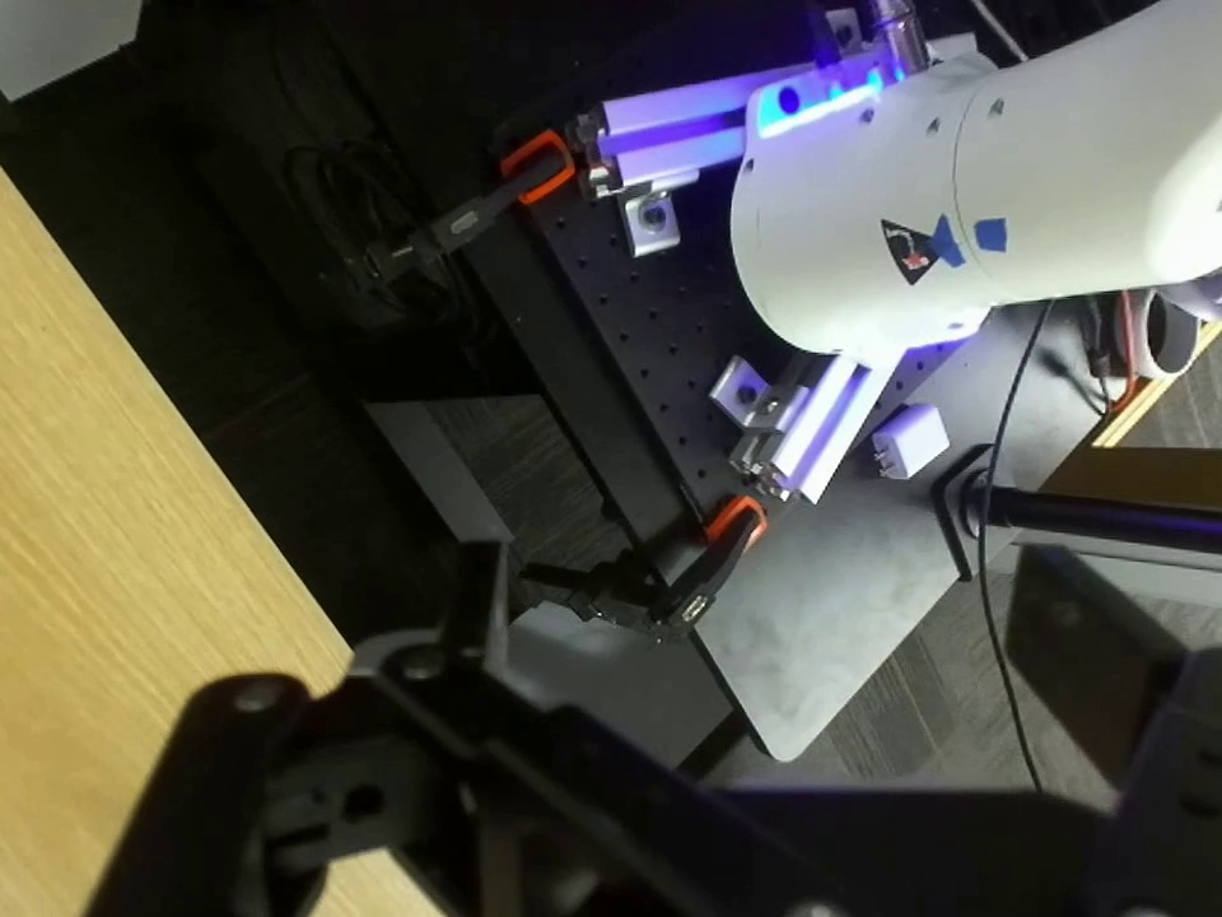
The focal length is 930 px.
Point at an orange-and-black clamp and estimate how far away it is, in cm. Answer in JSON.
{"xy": [536, 170], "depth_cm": 52.6}
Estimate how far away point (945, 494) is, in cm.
73.3
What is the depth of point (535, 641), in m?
1.259
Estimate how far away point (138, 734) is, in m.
0.450
